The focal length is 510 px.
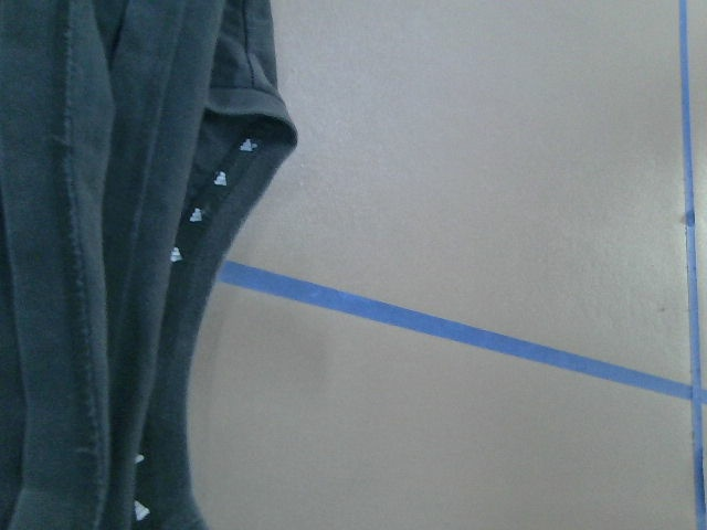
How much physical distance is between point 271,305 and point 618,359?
8.91 inches

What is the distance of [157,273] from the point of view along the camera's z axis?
193 mm

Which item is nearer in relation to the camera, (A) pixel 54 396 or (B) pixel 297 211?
(A) pixel 54 396

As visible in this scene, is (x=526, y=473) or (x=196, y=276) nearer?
(x=196, y=276)

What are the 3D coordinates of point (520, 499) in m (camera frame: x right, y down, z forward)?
(0.086, 0.123, 0.265)

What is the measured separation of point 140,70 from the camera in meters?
0.201

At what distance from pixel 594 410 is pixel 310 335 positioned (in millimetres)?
185

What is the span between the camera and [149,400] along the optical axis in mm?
189

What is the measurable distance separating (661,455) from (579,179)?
183 mm

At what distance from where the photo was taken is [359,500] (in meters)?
0.226

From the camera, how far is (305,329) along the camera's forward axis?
23.0cm

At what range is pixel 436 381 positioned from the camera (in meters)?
0.256

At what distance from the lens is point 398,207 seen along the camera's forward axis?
0.877ft

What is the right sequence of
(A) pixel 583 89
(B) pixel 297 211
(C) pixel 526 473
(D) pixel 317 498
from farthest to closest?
(A) pixel 583 89
(C) pixel 526 473
(B) pixel 297 211
(D) pixel 317 498

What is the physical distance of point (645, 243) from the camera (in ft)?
1.168

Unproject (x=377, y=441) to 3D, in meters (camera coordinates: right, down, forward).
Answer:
(0.010, 0.082, 0.235)

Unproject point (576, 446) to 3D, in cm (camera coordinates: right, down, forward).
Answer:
(12.5, 10.4, 28.9)

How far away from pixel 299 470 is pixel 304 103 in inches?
6.78

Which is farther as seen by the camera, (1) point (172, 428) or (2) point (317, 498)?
(2) point (317, 498)

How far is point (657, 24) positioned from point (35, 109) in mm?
462

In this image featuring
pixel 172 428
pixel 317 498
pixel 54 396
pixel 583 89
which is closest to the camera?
pixel 54 396

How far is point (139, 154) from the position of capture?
0.195 m

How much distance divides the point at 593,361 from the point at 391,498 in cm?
15.7
